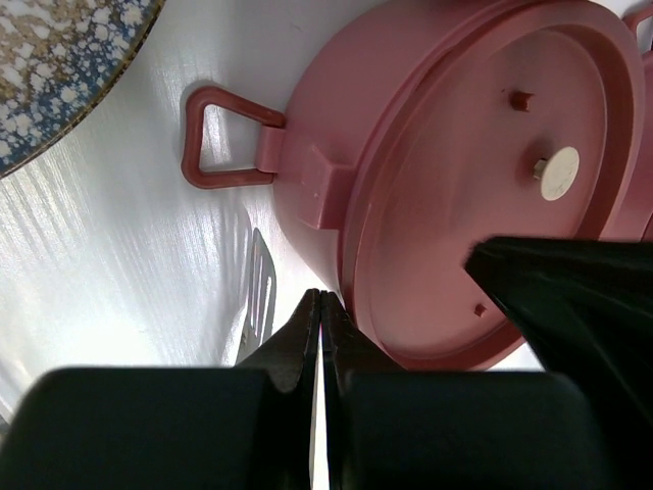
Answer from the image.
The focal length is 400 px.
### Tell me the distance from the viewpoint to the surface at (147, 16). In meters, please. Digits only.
0.109

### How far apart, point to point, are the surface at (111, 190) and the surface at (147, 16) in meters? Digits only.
0.065

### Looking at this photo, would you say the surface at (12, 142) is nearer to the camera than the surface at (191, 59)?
Yes.

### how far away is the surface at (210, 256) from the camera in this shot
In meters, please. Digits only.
0.179

